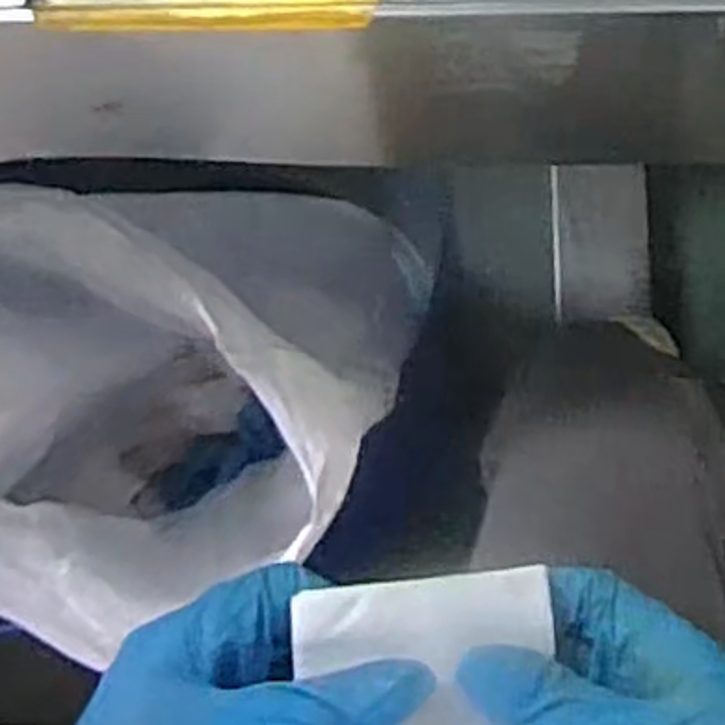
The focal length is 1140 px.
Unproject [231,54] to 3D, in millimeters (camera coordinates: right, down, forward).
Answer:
(-84, -200, 728)

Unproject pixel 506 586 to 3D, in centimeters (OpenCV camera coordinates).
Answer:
(5.1, 7.7, 40.8)

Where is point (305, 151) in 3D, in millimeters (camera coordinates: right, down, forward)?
(-38, -143, 761)

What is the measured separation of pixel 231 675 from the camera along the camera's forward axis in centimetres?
39.7

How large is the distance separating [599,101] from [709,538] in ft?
2.110

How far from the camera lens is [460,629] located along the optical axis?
15.97 inches

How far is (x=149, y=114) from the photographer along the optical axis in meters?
0.748

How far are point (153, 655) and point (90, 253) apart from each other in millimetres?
431

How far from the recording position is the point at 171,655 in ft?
1.284

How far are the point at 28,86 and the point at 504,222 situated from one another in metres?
0.547

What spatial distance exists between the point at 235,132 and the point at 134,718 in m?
0.451

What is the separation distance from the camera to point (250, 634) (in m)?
0.401

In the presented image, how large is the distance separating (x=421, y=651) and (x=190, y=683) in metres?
0.077

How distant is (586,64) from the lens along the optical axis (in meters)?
1.135

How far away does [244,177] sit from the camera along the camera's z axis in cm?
95.9

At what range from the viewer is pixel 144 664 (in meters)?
0.393

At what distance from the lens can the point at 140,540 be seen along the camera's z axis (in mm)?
814

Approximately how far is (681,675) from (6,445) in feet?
1.733
